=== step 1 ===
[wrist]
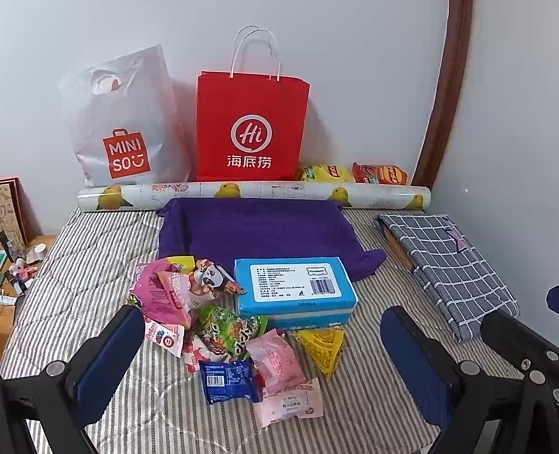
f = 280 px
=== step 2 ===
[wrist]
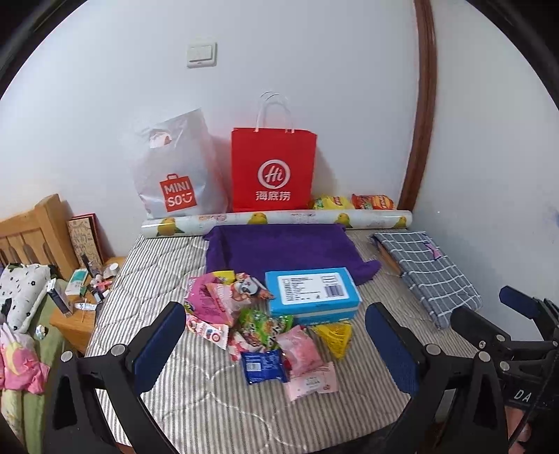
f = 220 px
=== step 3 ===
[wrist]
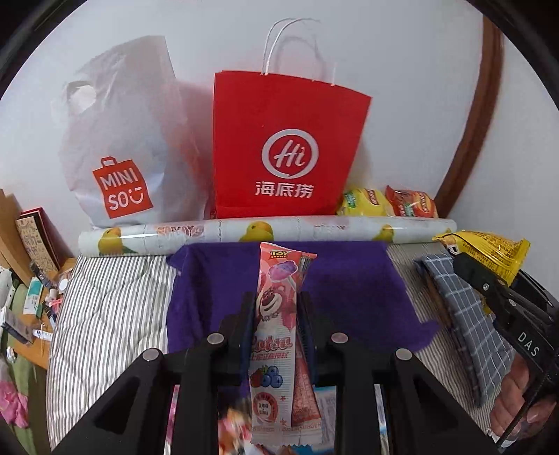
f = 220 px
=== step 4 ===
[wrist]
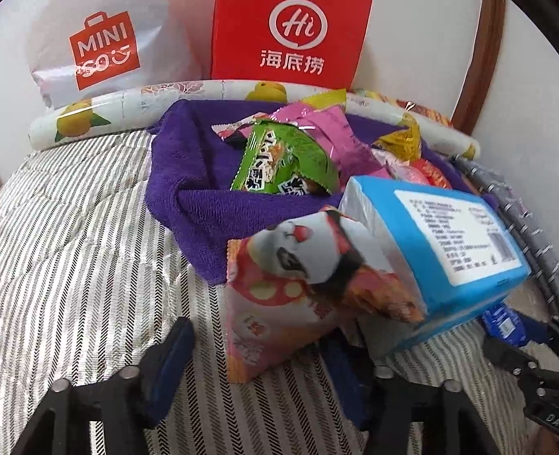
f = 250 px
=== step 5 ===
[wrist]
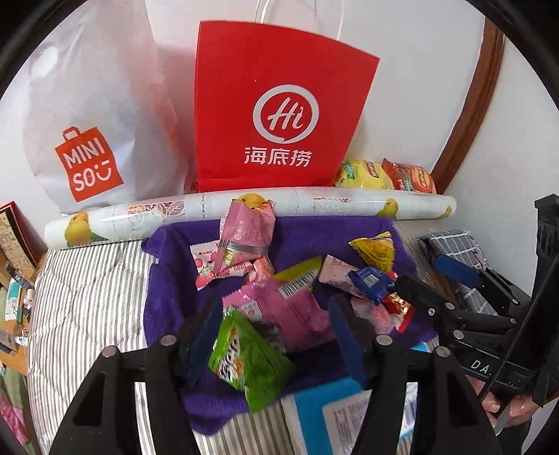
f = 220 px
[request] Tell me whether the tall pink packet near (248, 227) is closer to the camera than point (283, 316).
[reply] no
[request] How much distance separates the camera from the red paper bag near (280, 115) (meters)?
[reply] The red paper bag near (280, 115) sits about 0.234m away.
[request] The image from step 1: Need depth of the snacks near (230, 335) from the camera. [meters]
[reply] That's 0.287m.
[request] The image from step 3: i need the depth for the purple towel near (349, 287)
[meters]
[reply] Its depth is about 0.331m.
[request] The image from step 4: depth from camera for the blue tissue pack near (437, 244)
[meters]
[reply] Close to 0.107m.
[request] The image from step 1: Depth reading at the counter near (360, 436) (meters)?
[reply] Approximately 0.248m.
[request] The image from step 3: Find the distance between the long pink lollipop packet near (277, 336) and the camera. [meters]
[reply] I'd say 0.099m.
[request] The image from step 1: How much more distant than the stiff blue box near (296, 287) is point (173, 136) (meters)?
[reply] Around 0.173m deeper.
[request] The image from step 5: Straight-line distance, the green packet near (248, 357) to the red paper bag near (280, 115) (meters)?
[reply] The distance is about 0.261m.
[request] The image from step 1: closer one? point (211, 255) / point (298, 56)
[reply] Point (211, 255), by the look of it.
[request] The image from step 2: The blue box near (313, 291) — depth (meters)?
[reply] Around 0.346m.
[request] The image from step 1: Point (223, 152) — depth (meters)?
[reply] Its depth is about 0.576m.
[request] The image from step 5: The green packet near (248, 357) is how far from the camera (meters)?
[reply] About 0.145m.
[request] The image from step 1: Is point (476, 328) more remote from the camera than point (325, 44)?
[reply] no
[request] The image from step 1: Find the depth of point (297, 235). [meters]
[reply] Depth: 0.550m.
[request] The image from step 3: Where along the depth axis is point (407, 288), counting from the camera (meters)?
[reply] About 0.351m from the camera.
